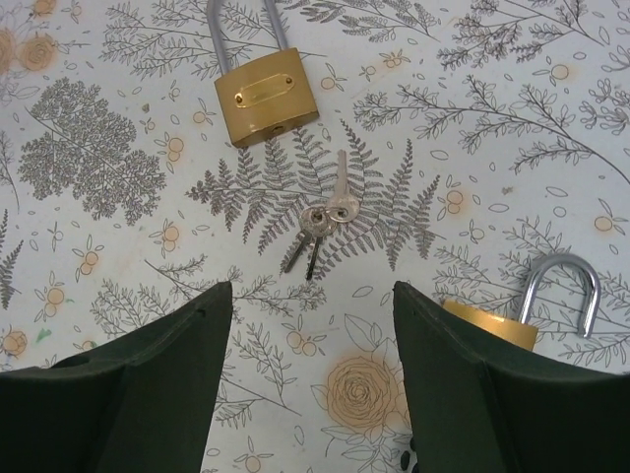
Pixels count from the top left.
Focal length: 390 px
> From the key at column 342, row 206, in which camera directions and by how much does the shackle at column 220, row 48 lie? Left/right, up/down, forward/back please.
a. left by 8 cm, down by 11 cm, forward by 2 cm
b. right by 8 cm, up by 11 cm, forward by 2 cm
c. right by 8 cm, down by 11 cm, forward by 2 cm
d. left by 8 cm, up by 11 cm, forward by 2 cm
d
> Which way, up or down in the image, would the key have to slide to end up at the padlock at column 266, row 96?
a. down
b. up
b
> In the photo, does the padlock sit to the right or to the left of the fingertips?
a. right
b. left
b
